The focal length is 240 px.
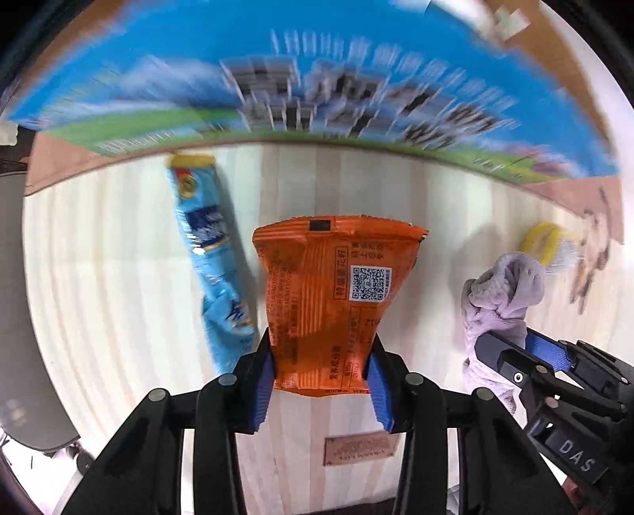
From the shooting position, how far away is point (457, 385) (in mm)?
185

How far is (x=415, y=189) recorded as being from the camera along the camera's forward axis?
153 millimetres

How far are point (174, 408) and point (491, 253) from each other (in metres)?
0.231

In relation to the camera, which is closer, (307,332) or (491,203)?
(307,332)

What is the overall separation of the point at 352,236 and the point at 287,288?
33 millimetres

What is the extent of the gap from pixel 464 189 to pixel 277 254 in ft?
0.507

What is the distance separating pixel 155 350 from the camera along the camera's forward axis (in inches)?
5.80

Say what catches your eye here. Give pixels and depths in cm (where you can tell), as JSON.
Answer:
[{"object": "orange snack packet", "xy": [337, 292], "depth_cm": 9.2}, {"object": "sock", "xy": [503, 292]}, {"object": "light wooden table", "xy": [119, 278], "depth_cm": 13.6}, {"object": "blue snack packet", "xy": [210, 257], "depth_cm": 12.7}]

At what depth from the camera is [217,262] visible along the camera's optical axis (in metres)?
0.129

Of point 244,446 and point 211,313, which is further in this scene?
point 244,446

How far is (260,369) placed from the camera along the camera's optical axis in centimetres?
8.5

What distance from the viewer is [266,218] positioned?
0.473 ft

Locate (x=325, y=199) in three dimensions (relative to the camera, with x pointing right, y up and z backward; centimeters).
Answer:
(0.4, 4.3, -14.7)

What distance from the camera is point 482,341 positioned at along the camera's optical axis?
12.3 cm

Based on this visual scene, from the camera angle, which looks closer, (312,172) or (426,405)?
(426,405)

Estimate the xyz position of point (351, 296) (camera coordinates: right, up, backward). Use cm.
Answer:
(1.3, -1.1, -9.3)

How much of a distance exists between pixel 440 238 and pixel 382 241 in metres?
0.093

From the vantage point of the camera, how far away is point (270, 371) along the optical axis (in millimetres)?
93
